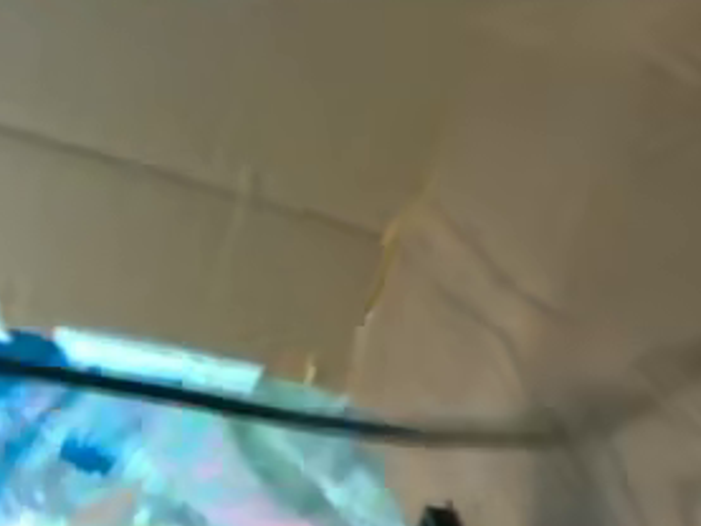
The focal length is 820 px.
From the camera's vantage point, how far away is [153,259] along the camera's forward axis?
93.6 centimetres

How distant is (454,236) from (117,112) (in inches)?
14.45

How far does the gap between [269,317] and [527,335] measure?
1.401 ft

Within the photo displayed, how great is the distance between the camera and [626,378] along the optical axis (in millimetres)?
491

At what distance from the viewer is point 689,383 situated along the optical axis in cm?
43.7

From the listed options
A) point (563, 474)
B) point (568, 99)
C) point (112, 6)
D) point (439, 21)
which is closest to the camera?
point (563, 474)

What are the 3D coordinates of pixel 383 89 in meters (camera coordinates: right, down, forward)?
(0.040, -0.191, 0.916)

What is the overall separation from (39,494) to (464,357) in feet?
1.904

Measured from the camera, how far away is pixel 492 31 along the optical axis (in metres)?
0.849

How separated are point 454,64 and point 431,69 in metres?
0.027

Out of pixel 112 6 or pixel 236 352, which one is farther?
pixel 236 352

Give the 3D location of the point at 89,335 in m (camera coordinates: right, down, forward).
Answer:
(-0.284, 0.081, 0.952)

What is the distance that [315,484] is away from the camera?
1.078m

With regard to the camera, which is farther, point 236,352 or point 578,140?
point 236,352

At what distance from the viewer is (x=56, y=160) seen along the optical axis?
2.905ft

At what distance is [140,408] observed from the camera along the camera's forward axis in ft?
3.268

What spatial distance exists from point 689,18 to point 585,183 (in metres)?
0.135

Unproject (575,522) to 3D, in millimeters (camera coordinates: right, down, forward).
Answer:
(144, 165, 503)

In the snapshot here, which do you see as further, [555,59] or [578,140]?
[555,59]

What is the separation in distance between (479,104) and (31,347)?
553 millimetres

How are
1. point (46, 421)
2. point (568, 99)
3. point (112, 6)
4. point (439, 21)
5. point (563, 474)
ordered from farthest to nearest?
point (46, 421), point (439, 21), point (112, 6), point (568, 99), point (563, 474)

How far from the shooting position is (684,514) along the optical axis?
1.357 ft

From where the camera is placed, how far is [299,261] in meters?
0.966
